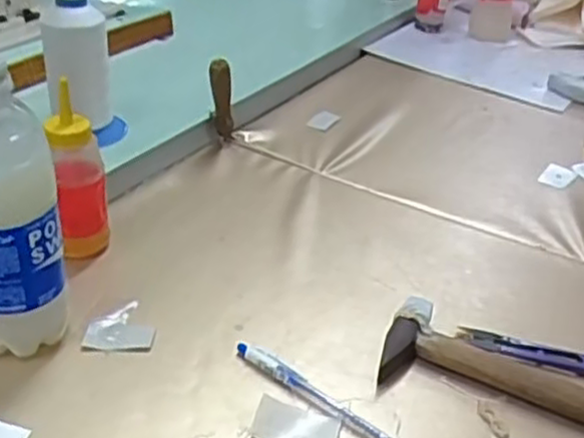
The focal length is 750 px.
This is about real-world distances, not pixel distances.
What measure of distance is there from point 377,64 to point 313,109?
0.593 ft

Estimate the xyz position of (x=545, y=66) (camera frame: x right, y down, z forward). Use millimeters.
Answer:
(364, -218, 1050)

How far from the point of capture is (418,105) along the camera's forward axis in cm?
91.3

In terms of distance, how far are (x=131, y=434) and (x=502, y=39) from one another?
0.93 metres

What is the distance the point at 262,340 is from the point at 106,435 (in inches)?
5.06

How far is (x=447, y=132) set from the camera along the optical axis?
0.86m

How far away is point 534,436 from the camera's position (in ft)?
1.60

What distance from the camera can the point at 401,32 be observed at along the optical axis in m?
1.11

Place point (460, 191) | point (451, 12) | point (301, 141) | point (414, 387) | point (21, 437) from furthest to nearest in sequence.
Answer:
point (451, 12)
point (301, 141)
point (460, 191)
point (414, 387)
point (21, 437)

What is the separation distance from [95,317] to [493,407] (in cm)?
29.2

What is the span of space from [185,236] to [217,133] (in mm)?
173

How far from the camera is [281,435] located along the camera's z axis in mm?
477

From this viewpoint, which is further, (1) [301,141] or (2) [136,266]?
(1) [301,141]

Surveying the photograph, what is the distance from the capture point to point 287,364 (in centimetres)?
51.8

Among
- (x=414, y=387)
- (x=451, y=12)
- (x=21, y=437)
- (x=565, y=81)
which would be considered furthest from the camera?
(x=451, y=12)

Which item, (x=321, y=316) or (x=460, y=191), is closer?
(x=321, y=316)

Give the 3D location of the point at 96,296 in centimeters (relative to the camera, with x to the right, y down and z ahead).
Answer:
(-14.8, 5.8, 57.8)

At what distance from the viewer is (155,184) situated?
2.344 ft

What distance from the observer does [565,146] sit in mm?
853

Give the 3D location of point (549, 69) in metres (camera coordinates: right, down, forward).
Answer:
(0.363, -0.210, 1.030)

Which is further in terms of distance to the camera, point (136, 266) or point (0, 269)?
point (136, 266)

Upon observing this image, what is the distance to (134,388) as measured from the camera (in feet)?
1.66

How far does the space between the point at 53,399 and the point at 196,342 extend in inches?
4.11
